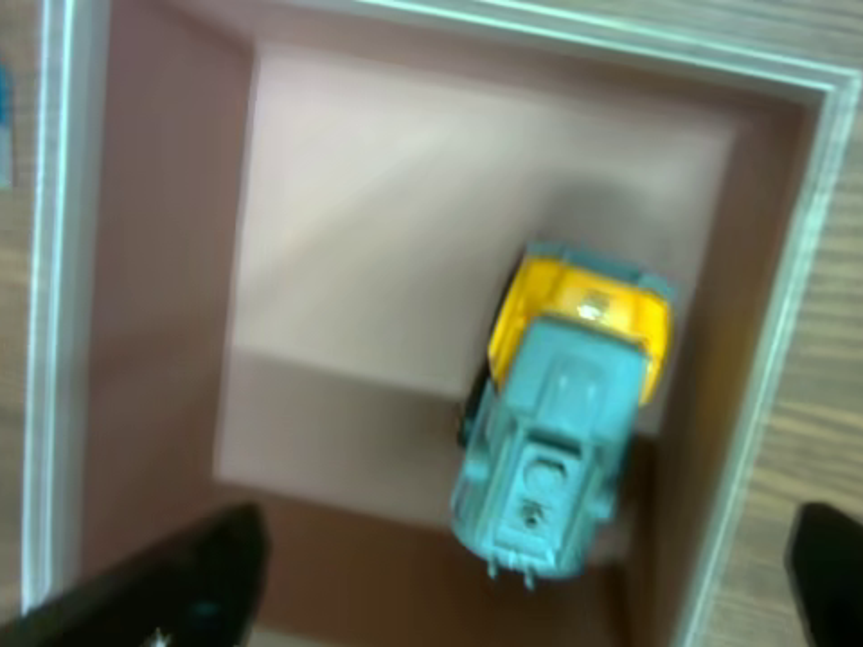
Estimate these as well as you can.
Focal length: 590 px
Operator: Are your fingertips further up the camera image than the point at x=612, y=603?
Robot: yes
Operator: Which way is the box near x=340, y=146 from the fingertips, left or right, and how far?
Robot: 73 millimetres to the left
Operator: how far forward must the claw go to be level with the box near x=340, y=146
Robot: 170 millimetres
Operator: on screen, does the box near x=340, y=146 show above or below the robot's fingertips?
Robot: above
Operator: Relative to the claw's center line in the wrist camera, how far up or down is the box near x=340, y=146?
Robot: 38 millimetres up
